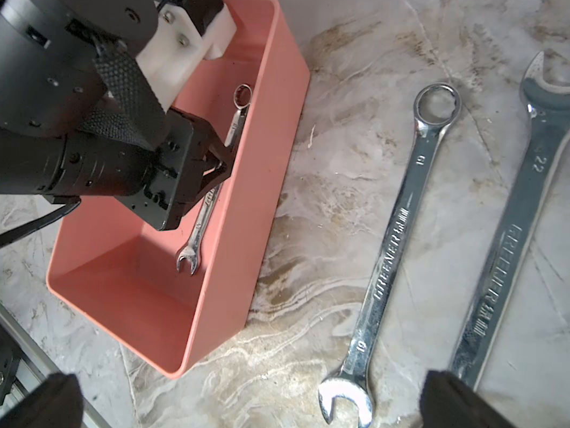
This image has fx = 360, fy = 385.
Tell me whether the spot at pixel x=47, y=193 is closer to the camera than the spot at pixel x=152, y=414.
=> Yep
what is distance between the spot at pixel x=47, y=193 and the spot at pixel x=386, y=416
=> The vector from the spot at pixel x=47, y=193 to the spot at pixel x=386, y=416 has a length of 241 millimetres.
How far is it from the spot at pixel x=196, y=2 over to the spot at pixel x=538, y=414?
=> Between the spot at pixel x=196, y=2 and the spot at pixel x=538, y=414, the distance is 289 millimetres.
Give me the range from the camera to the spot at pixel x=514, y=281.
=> The spot at pixel x=514, y=281 has a depth from the camera of 230 millimetres.
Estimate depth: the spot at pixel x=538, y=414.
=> The depth at the spot at pixel x=538, y=414 is 224 millimetres.
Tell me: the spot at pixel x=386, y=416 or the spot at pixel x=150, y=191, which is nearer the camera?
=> Of the spot at pixel x=386, y=416 and the spot at pixel x=150, y=191, the camera is closer to the spot at pixel x=150, y=191.
